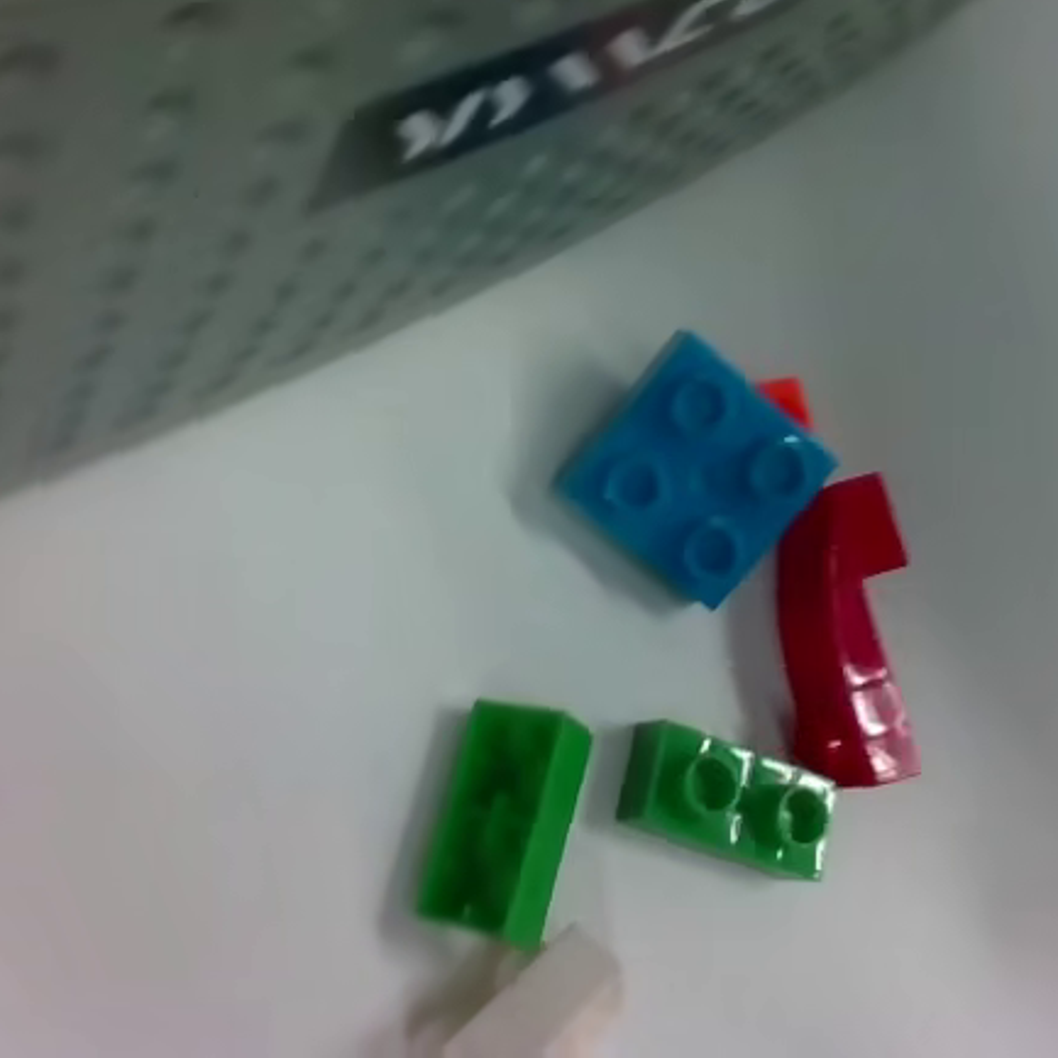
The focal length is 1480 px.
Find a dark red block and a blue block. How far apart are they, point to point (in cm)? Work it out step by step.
Dark red block: at (849, 714), depth ≈ 22.6 cm
Blue block: at (697, 472), depth ≈ 22.1 cm
Offset in the image plane ≈ 4.3 cm
Depth offset = 22.6 - 22.1 = 0.5 cm
Distance = √(offset in the image plane² + depth offset²) = √(4.3² + 0.5²) = 4.3 cm
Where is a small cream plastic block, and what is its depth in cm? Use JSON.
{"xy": [563, 1003], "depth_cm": 19.7}
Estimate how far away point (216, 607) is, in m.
0.205
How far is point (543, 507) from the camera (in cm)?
22.7
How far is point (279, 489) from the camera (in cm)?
21.2
